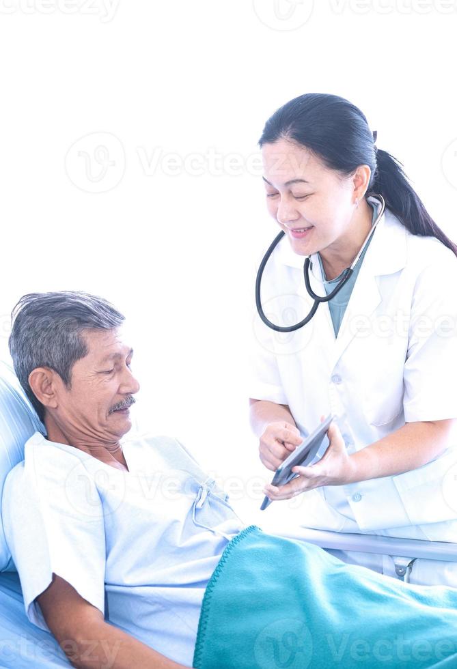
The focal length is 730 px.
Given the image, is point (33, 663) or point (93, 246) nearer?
point (33, 663)

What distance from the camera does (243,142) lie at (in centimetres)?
224

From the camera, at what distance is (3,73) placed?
2.29 metres

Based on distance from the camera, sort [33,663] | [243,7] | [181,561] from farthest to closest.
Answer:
1. [243,7]
2. [181,561]
3. [33,663]

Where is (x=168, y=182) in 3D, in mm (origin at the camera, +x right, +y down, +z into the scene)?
(-190, -481, 2316)

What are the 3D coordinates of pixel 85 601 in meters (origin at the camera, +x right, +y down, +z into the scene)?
(-0.26, 0.48, 1.31)

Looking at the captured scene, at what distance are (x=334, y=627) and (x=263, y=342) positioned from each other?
2.33 ft

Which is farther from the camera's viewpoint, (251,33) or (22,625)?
(251,33)

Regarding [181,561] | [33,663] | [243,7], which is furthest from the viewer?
[243,7]

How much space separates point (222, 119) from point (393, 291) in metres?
0.93

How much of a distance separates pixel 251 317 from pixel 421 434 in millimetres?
486

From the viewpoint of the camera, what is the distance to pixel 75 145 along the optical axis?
229cm

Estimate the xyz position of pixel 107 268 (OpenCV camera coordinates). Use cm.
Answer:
(-39, -21, 237)

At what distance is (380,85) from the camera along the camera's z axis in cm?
210

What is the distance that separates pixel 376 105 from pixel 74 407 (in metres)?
1.24

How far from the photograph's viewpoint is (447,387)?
155 centimetres

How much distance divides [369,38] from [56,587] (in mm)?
1680

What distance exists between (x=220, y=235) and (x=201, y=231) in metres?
0.06

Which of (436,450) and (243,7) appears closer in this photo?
(436,450)

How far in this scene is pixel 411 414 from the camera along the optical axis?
1569 mm

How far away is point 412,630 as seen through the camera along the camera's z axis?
1.22 metres

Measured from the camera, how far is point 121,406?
1.61 m

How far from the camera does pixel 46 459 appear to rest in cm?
146
